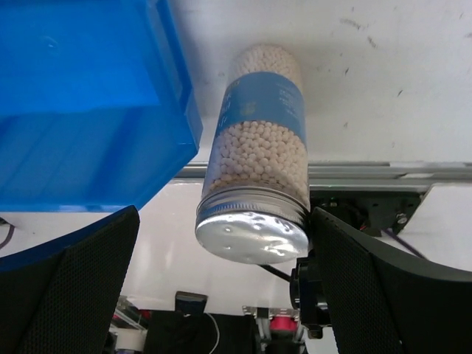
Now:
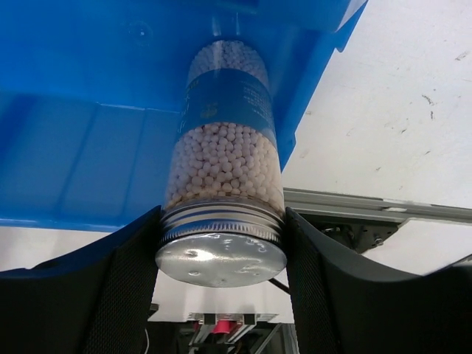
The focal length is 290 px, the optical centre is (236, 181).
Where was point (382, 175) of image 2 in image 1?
[356, 132]
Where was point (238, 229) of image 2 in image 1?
moved
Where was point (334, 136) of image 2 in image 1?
hidden
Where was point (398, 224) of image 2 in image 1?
[422, 194]
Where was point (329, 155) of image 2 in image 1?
hidden
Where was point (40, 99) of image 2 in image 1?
[5, 110]
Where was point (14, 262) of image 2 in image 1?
hidden
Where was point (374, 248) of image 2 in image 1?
[407, 228]
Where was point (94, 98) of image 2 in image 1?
[40, 101]
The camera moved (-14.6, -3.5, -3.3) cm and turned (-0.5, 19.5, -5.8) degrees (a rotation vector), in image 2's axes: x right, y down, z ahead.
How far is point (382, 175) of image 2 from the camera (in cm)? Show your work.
Match in image 1: (356, 132)
Lens distortion: small
Without the rotation = (356, 132) rotated by (0.5, -19.5, 5.8) degrees = (255, 140)
Disparity in x = 255 - 382 = -127 px
Pixels from centre = 255 - 236 = 19 px
Depth = (focal length × move right - pixels from centre × move ahead) / disparity = (290 × (-14.6) - 19 × (-3.3)) / (-127) = (-4234 - (-62.7)) / (-127) = -4171.3 / (-127) = 32.8 cm
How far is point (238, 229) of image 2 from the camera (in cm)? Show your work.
Match in image 1: it moved, so can't triangulate
Estimated depth ≈ 10.7 cm
